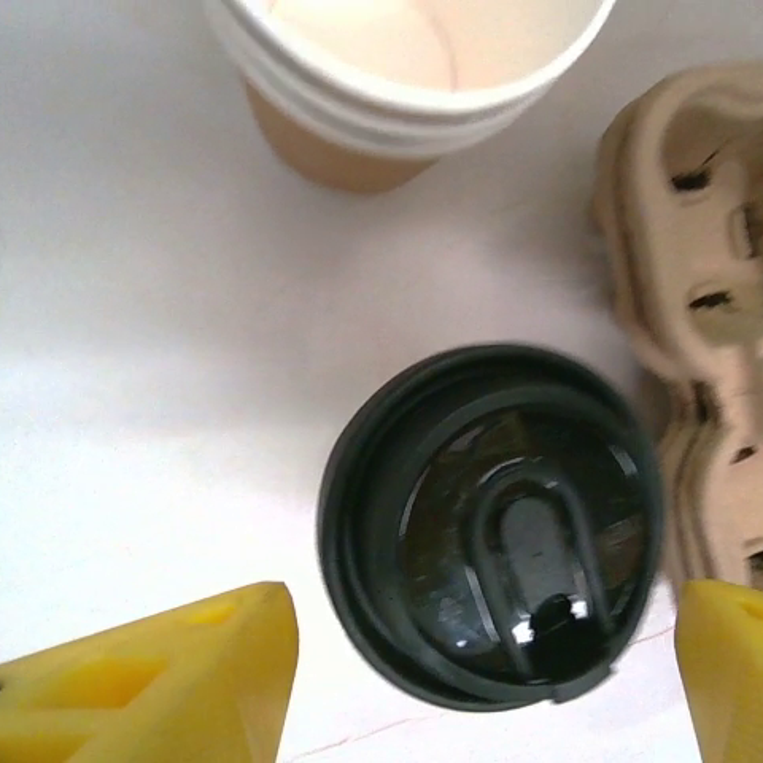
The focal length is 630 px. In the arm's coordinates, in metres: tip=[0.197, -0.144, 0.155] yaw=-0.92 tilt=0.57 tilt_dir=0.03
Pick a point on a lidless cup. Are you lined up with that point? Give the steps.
Lidless cup: at (396, 64)
Spot straight below the gripper: (420, 548)
Gap right in the picture ≈ 0.012 m (as if seen from straight overhead; perspective puts the point's pixel left of the landing spot)
Gap up in the picture ≈ 0.138 m
Picture right, in the arm's axes = (cos(yaw), sin(yaw)) = (cos(-0.92), sin(-0.92)) = (0.606, -0.796)
Picture up, in the arm's axes = (-sin(yaw), cos(yaw)) = (0.796, 0.606)
Move = gap right × picture right + gap up × picture up = 0.012 × (0.606, -0.796) + 0.138 × (0.796, 0.606) = (0.117, 0.074) m
Goal = tip + move = (0.197, -0.144) + (0.117, 0.074) = (0.314, -0.070) m
Length of the move = √(0.117² + 0.074²) = 0.138 m
Lined up (within 0.02 m)? 0.138 ≥ 0.02, so no
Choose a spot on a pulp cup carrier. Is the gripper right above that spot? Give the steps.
Pulp cup carrier: at (762, 301)
Spot straight below the gripper: (420, 548)
Gap right in the picture ≈ 0.162 m
Gap up in the picture ≈ 0.066 m
Picture right, in the arm's axes = (cos(yaw), sin(yaw)) = (cos(-0.92), sin(-0.92)) = (0.606, -0.796)
Picture up, in the arm's axes = (-sin(yaw), cos(yaw)) = (0.796, 0.606)
Move = gap right × picture right + gap up × picture up = 0.162 × (0.606, -0.796) + 0.066 × (0.796, 0.606) = (0.151, -0.089) m
Goal = tip + move = (0.197, -0.144) + (0.151, -0.089) = (0.348, -0.233) m
Length of the move = √(0.151² + (-0.089)²) = 0.175 m
Lined up (within 0.02 m)? 0.175 ≥ 0.02, so no
